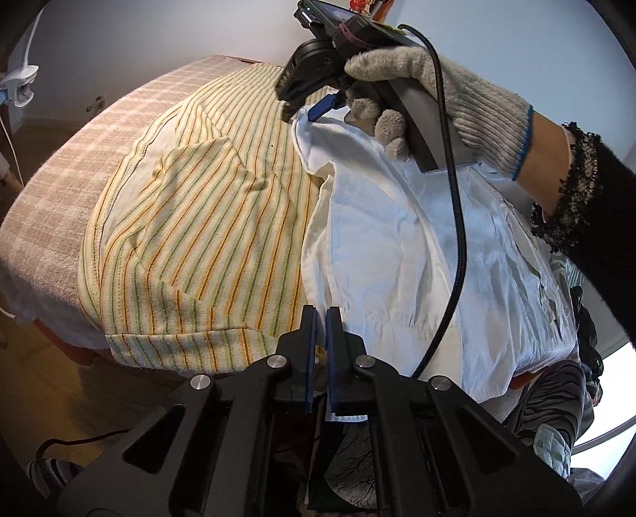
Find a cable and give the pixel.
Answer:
[461, 225]

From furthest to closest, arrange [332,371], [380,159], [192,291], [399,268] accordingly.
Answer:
[380,159]
[399,268]
[192,291]
[332,371]

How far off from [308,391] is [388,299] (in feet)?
0.311

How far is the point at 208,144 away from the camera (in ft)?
0.579

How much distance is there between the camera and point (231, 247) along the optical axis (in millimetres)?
140

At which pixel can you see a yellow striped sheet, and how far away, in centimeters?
(199, 223), 14.0 centimeters

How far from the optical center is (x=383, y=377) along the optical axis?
0.228 feet

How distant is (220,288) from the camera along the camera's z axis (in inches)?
4.93

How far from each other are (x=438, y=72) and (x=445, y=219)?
19.4 cm

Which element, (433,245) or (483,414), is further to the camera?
(433,245)

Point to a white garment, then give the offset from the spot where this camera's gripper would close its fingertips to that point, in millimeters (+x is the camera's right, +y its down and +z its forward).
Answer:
(437, 255), offset (98, -37, 53)

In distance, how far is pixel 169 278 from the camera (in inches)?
4.46

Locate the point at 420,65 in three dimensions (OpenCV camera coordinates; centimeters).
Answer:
(5.5, -10.4, 9.3)

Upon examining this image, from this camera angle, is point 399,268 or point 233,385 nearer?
point 233,385

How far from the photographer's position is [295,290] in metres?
0.145

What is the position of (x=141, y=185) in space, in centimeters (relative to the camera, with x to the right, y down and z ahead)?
(-12.5, -5.1, 13.5)

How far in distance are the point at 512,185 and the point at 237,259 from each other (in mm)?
1038

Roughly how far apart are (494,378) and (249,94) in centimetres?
45.3

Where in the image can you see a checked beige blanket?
(60, 191)

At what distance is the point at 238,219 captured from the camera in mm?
153

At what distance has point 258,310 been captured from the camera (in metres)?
0.128
